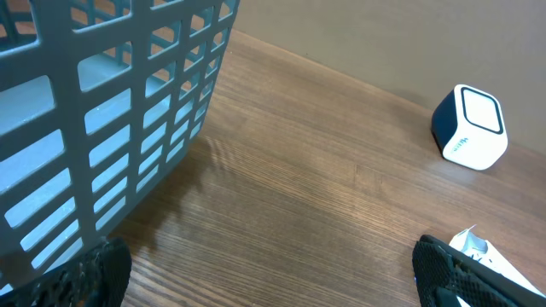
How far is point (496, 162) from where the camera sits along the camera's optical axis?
50.3 cm

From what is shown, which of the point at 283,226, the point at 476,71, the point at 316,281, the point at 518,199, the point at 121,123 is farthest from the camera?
the point at 476,71

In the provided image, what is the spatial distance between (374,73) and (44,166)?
0.580 metres

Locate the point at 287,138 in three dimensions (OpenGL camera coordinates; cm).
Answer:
(1.8, 2.1, -37.3)

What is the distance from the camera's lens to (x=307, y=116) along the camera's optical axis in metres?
0.427

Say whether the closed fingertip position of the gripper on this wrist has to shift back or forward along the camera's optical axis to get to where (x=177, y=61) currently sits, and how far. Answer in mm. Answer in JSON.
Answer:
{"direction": "forward", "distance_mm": 56}

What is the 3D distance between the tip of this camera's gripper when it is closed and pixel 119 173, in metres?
0.111

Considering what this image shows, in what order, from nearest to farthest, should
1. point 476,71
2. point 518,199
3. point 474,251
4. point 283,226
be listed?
1. point 283,226
2. point 474,251
3. point 518,199
4. point 476,71

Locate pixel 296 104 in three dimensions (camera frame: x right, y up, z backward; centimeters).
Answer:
(3.6, 7.9, -44.2)

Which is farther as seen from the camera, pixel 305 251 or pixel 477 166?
pixel 477 166

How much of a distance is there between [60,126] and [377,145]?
1.328ft

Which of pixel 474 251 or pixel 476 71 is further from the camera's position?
pixel 476 71

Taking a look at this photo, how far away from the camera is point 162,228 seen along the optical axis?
0.237 meters

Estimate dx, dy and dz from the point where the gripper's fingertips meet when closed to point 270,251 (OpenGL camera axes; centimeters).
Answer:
(-0.3, -5.5, -15.6)

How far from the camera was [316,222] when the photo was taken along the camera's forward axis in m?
0.290

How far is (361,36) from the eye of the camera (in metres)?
0.532

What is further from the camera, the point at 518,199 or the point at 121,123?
the point at 518,199

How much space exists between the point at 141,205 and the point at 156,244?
40 millimetres

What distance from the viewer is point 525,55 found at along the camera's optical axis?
1.611 feet

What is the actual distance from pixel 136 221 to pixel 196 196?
5.6 cm

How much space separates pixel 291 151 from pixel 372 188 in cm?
11.4

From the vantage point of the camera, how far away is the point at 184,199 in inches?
10.30

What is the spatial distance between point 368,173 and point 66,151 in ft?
1.105

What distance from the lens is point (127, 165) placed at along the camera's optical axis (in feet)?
0.530

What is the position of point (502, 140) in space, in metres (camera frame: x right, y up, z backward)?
(0.359, 0.022, -0.429)

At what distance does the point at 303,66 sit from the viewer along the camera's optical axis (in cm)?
54.7

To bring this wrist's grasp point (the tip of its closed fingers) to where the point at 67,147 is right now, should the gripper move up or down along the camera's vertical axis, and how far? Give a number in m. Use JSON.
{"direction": "up", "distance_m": 0.037}
